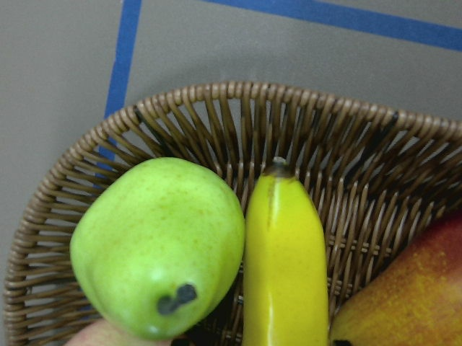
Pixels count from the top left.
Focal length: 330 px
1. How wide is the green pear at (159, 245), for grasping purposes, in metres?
about 0.071 m
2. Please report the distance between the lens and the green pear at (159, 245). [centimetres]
about 11.8 cm
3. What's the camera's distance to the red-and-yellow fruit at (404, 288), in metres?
about 0.131 m
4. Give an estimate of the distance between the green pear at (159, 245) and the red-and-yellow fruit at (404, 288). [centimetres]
about 9.7 cm
